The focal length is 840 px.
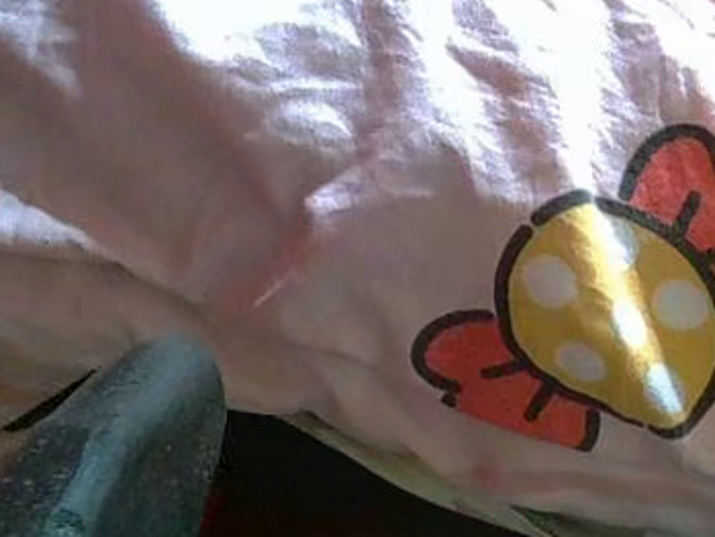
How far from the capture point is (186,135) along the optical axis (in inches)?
9.59

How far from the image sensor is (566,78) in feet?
0.729

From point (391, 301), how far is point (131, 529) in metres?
0.169

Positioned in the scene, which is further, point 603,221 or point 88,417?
point 603,221

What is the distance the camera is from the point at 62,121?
25.5 cm

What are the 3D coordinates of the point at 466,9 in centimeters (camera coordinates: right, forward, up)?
(3.1, 23.3, 7.2)

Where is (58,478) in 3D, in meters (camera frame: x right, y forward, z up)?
(-0.024, 0.067, -0.017)

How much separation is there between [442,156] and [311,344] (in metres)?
0.070

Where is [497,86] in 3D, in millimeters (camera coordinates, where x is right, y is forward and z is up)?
(38, 223, 49)

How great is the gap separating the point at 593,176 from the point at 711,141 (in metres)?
0.033

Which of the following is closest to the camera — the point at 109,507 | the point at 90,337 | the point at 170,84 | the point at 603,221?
the point at 109,507

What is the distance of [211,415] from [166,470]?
0.053 ft

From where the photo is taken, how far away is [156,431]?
0.255 ft

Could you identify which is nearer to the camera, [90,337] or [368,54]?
[368,54]

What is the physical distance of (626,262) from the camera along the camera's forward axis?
21.4 cm

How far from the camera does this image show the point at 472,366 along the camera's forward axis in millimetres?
234

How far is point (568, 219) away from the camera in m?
0.216

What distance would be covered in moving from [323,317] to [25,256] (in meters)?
0.096

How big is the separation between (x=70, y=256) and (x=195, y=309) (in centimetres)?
4.0

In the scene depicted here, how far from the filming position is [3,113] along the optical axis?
0.259 meters

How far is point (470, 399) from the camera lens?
0.781 ft

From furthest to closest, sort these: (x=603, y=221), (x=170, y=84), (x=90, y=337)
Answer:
(x=90, y=337) → (x=170, y=84) → (x=603, y=221)

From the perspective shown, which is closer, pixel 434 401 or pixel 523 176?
pixel 523 176
